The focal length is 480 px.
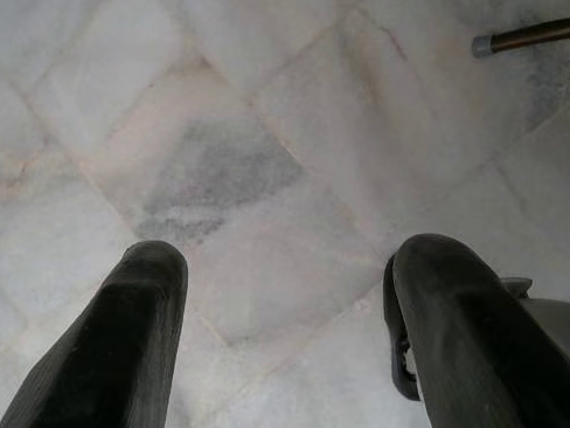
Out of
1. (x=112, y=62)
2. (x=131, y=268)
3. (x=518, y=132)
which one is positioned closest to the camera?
(x=131, y=268)

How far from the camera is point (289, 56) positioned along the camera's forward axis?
0.661 metres

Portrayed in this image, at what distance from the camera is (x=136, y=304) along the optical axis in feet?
0.230

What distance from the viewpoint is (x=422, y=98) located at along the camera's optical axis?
0.639 meters

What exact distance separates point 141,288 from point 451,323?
49mm

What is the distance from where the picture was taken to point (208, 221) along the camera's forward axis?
0.665 m

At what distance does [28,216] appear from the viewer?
0.703 meters

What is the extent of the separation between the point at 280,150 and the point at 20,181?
15.93 inches

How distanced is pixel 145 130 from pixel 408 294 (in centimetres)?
64.3

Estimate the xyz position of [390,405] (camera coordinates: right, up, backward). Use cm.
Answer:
(14.0, -25.4, -62.4)

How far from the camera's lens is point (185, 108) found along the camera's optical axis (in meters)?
0.676

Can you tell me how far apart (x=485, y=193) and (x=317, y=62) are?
11.11 inches

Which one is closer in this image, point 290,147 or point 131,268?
point 131,268

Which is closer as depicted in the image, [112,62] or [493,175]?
[493,175]

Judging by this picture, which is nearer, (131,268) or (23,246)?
(131,268)

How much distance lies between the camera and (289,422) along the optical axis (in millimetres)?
640

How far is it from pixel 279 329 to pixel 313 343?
50 millimetres

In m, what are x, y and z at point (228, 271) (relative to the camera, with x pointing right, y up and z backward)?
(-0.079, -0.081, -0.659)

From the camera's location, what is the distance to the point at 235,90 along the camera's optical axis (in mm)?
668

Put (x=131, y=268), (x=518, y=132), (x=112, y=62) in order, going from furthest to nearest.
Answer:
(x=112, y=62)
(x=518, y=132)
(x=131, y=268)

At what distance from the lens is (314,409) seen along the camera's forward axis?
0.636 m

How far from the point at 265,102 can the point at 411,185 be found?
22.8 cm

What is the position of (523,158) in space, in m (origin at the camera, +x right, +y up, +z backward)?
(0.305, 0.070, -0.622)
